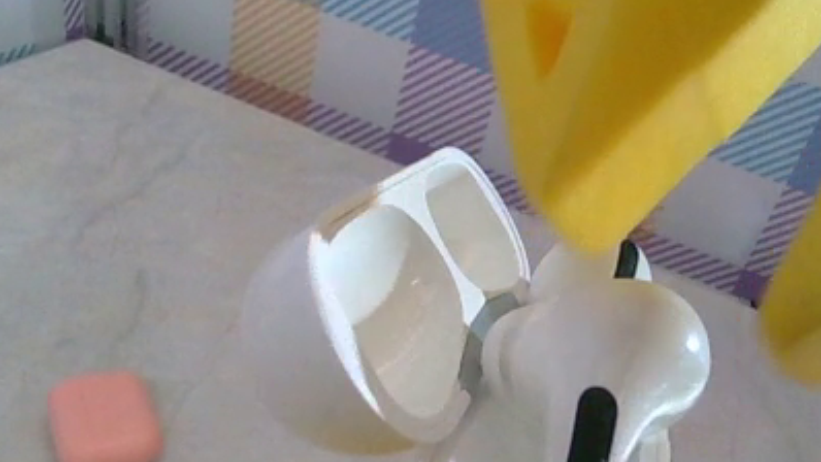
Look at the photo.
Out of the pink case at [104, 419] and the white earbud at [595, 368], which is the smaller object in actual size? The white earbud.
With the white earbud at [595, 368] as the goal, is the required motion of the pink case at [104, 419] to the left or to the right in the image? Right.
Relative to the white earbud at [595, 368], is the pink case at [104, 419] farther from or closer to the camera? Farther.
